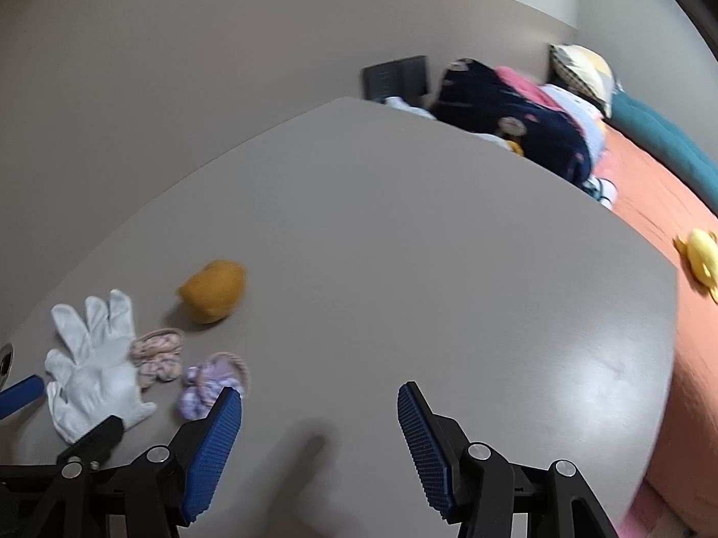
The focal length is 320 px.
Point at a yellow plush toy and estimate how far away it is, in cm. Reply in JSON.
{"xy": [212, 294], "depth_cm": 18.2}
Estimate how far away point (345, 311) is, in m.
0.19
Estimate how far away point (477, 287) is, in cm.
18.8
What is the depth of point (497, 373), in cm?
15.6
